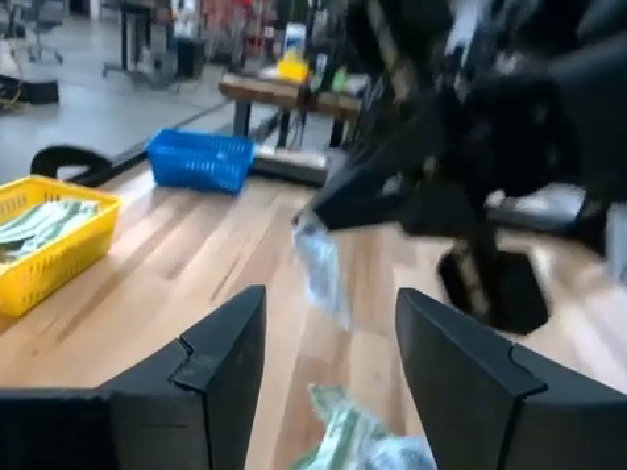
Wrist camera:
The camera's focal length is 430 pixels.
Query: Depth reading at the held packet at column 322, row 267?
Result: Approximately 189mm.
Query: Please tell me the depth of the surface at column 37, row 91 as seen from the camera.
Result: Around 3897mm.
Query: Which one is farther, camera-wise: the surface at column 549, row 283 or the surface at column 204, row 252?
Result: The surface at column 549, row 283 lies farther out.
Query: Checking: how far is the held packet at column 322, row 267 from the surface at column 549, row 283?
Result: Close to 477mm.
